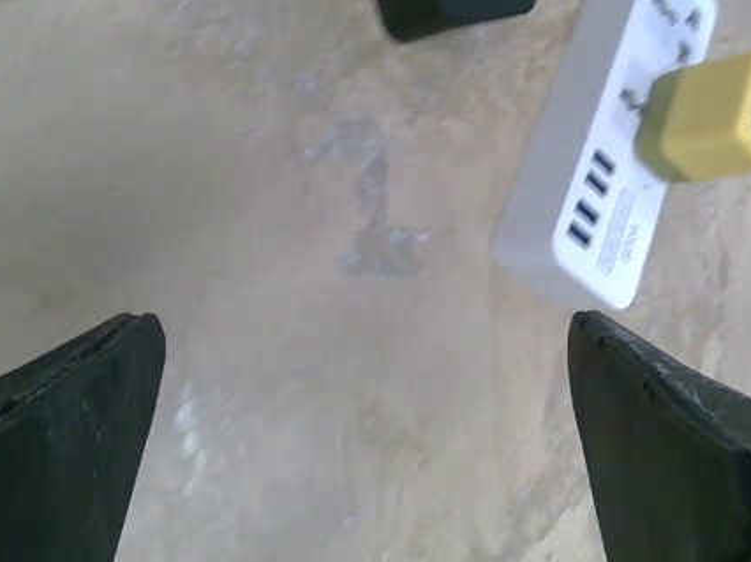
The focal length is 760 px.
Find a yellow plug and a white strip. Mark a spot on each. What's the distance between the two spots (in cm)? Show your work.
Yellow plug: at (718, 117), depth ≈ 26.4 cm
White strip: at (594, 205), depth ≈ 27.5 cm
Offset across the image ≈ 5.1 cm
Depth offset = 27.5 − 26.4 = 1.1 cm
Total distance = √(offset across the image² + depth offset²) = √(5.1² + 1.1²) = 5.2 cm
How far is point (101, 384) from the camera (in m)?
0.115
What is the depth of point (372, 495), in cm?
24.3
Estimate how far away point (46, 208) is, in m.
0.194
